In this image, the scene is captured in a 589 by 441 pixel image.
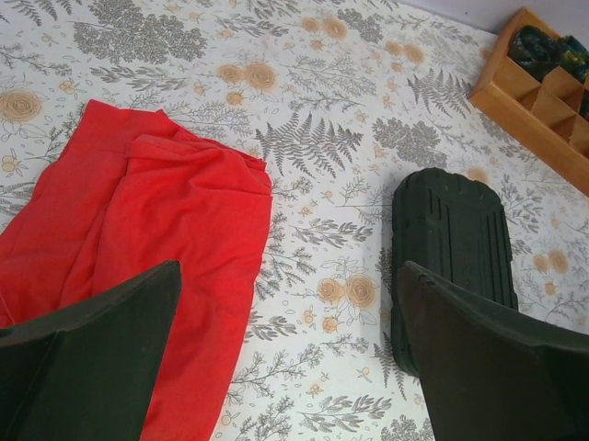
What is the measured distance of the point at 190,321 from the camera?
1.089ft

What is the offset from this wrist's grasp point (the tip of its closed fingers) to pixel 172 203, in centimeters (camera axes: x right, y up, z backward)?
(-11.6, 4.0, -19.7)

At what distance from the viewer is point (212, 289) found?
0.352 meters

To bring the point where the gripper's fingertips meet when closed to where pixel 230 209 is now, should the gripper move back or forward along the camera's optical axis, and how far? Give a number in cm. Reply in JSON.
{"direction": "forward", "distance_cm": 21.8}

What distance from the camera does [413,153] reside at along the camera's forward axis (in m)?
0.526

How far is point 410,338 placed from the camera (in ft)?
0.446

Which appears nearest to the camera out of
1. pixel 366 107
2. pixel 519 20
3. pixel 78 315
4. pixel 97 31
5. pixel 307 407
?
pixel 78 315

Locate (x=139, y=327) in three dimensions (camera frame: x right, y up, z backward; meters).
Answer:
(-0.049, -0.032, -0.112)

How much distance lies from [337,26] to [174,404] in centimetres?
56.3

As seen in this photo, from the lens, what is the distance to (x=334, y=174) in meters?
0.469

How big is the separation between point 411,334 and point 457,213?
0.335 meters

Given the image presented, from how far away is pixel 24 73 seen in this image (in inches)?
14.97

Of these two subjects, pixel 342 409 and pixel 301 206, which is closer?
pixel 342 409

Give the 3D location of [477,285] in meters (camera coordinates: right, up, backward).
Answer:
(0.206, -0.068, -0.405)

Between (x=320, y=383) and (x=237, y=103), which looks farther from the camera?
(x=237, y=103)

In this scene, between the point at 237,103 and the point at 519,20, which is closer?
the point at 237,103

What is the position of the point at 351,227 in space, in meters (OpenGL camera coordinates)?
(0.068, -0.002, -0.452)

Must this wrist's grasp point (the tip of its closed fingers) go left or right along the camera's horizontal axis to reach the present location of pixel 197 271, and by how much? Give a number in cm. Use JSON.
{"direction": "left", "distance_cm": 9.3}

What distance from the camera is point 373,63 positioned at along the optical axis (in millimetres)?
560

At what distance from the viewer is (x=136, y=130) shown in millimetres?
377

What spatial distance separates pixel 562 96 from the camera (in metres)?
0.671

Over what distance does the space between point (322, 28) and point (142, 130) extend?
0.336 m

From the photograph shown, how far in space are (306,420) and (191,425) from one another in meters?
0.118

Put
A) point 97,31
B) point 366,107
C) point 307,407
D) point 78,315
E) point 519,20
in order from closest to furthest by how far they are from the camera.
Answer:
point 78,315 < point 307,407 < point 97,31 < point 366,107 < point 519,20

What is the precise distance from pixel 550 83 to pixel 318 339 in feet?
2.154

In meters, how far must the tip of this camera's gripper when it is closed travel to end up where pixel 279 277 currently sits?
0.255

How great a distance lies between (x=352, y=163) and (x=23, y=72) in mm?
392
